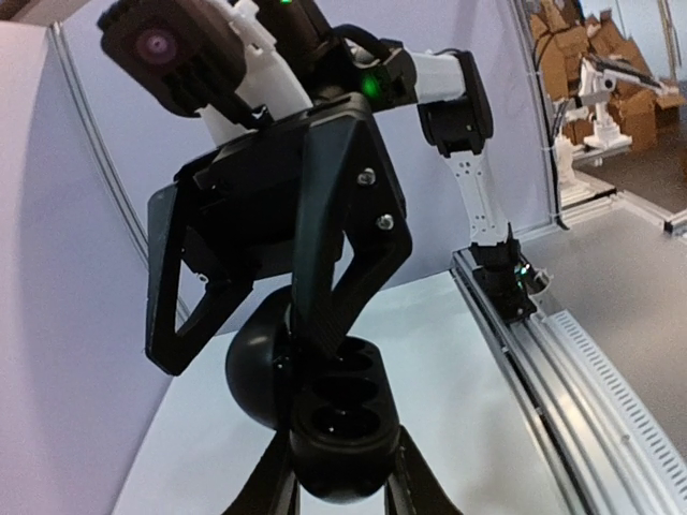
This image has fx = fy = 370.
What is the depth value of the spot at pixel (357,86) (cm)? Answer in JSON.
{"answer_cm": 23.8}
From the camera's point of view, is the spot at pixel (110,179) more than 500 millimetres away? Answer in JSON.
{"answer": true}
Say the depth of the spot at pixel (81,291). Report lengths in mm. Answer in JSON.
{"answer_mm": 613}
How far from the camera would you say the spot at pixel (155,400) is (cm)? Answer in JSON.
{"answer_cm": 72.6}
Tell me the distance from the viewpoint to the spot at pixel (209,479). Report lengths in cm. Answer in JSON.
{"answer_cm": 49.8}
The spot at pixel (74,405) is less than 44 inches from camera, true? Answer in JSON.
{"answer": true}
